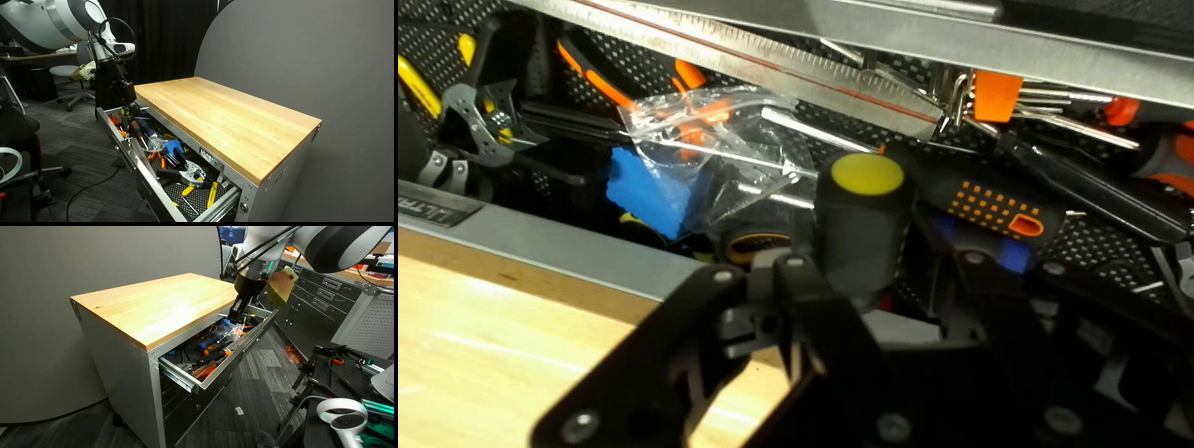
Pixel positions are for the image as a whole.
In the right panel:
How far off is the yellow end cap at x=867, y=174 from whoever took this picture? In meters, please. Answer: about 0.15 meters
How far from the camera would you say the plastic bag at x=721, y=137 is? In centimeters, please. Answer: about 31 centimeters
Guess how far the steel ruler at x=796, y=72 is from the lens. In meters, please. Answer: about 0.27 meters
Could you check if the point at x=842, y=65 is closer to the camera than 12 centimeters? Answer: no
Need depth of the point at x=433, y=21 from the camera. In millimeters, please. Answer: about 319 millimeters
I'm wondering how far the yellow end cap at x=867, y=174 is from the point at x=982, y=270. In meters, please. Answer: about 0.05 meters
